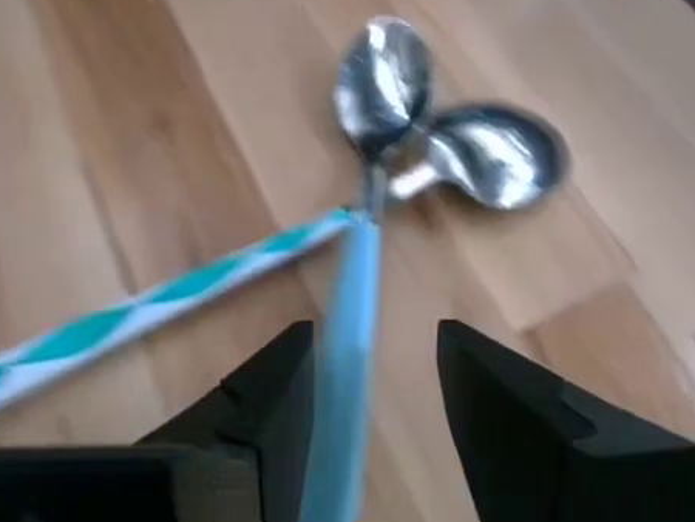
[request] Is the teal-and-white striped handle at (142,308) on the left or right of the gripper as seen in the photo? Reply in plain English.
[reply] Compared with the jaws, the teal-and-white striped handle at (142,308) is off to the left.
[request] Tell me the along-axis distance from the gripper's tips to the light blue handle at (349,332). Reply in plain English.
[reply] Looking down the gripper's axis, the fingertips are behind the light blue handle at (349,332) by 1.3 centimeters.
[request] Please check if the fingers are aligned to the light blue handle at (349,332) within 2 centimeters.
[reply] yep
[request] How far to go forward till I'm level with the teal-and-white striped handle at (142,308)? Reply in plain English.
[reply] In the gripper's forward direction, the gap from the tips to the teal-and-white striped handle at (142,308) measures 1.4 centimeters.
